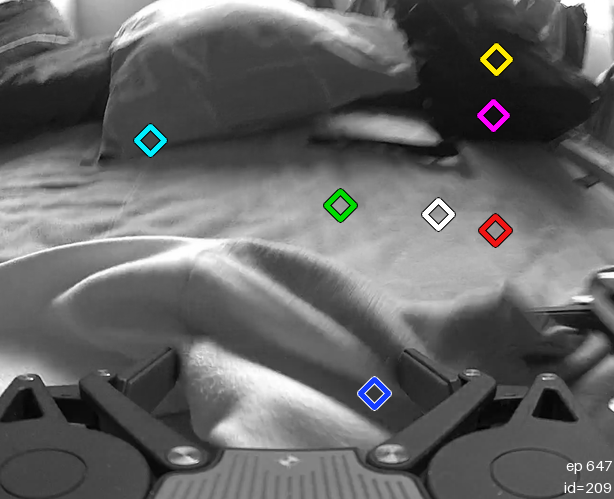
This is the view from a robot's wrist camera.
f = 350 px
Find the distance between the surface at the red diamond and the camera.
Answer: about 29.7 centimetres
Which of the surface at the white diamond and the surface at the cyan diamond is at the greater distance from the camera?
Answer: the surface at the cyan diamond
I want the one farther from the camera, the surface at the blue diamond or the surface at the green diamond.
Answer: the surface at the green diamond
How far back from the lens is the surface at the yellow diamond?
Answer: about 39.3 centimetres
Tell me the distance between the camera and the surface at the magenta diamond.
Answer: about 45.0 centimetres
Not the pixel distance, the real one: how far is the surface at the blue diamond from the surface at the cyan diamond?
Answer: about 40.3 centimetres
